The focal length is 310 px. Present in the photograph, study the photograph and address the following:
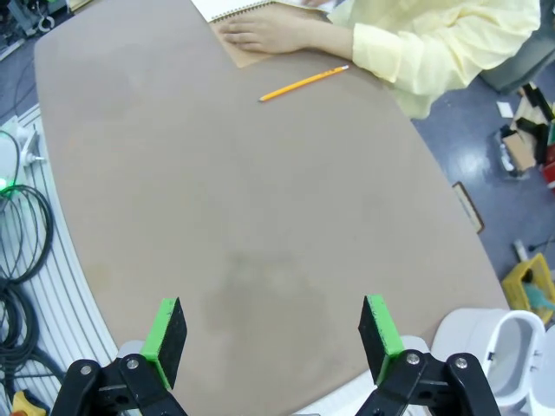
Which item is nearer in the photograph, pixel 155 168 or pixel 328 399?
pixel 328 399

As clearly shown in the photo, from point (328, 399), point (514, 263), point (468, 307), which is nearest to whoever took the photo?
point (328, 399)

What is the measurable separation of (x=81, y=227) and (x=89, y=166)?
0.101m

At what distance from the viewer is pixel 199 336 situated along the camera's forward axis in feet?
1.352

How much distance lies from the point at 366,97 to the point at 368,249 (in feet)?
0.864

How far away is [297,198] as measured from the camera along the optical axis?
1.522 ft

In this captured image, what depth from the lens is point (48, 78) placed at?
0.477 metres

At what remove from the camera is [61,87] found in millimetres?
475

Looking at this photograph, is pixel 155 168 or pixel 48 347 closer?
pixel 155 168

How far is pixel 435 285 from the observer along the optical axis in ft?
1.487

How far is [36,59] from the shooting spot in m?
0.485

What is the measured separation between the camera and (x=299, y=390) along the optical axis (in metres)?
0.406

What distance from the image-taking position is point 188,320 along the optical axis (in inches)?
16.37

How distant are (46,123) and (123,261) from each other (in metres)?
0.316

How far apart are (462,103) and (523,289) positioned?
114.2 cm

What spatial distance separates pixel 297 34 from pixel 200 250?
1.300 ft

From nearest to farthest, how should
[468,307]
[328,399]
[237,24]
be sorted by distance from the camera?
[328,399]
[468,307]
[237,24]

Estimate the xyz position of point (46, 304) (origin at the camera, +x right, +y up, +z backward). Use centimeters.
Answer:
(-49.1, -18.7, -52.3)

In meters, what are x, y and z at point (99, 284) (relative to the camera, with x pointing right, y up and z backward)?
(-0.267, -0.102, -0.413)

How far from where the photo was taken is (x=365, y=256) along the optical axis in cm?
45.4

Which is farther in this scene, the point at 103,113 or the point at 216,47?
the point at 216,47

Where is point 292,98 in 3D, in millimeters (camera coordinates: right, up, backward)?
(24, 196, -499)

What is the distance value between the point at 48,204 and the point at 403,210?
0.704 m
